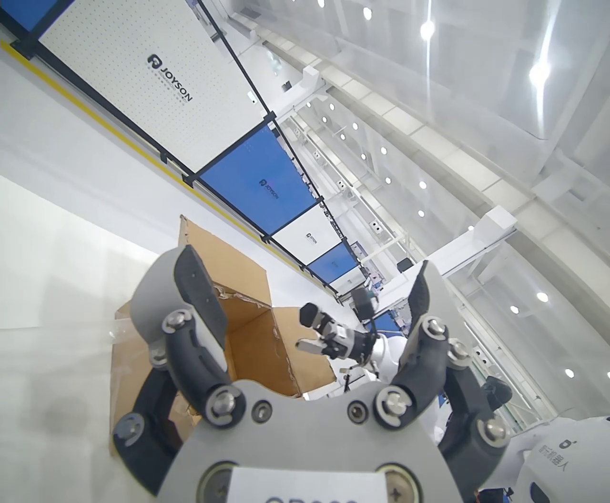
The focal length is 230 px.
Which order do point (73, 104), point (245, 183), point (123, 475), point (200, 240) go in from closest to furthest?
point (123, 475) < point (200, 240) < point (73, 104) < point (245, 183)

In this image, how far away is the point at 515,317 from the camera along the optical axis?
780.0 cm

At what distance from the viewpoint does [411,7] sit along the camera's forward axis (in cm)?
584.2

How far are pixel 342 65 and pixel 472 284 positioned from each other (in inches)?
395.83

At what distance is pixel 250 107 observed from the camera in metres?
2.170

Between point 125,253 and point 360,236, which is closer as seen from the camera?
point 125,253

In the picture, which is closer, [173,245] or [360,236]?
[173,245]

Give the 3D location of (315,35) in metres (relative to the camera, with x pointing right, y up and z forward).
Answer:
(0.186, 8.580, 8.612)

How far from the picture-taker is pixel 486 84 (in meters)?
5.923

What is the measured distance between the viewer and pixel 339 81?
8.815m

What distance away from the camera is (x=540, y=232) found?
5.899 meters

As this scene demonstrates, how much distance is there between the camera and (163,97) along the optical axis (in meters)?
1.810

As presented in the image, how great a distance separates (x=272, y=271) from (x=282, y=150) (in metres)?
1.633

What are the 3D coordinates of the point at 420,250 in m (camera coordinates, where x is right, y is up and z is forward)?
(4.079, 0.032, 8.447)

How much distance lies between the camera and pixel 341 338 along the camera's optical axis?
0.440 m

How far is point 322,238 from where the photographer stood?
14.546 ft

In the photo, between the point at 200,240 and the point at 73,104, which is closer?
the point at 200,240

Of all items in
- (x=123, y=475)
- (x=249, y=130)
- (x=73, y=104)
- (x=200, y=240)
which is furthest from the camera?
(x=249, y=130)

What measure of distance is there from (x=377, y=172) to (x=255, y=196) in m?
7.650

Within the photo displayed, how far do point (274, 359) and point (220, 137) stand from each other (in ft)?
7.712

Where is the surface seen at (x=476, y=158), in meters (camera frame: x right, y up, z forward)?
(5.529, 3.105, 7.364)

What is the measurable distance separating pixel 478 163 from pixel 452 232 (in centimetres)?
245.1

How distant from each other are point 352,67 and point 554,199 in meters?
8.256
